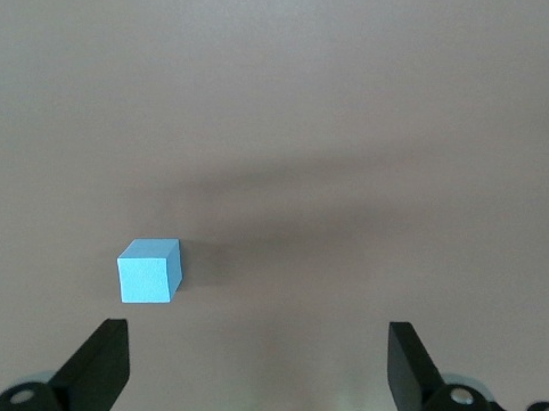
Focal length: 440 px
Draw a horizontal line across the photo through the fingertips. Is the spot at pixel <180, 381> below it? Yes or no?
Yes.
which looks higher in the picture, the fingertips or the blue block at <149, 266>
The blue block at <149, 266>.
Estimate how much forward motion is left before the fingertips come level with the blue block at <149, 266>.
Roughly 35.3 centimeters.
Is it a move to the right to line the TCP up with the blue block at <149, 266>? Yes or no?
No.
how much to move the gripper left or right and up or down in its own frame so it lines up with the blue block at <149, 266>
Left: 15.5 centimeters, down: 9.3 centimeters.
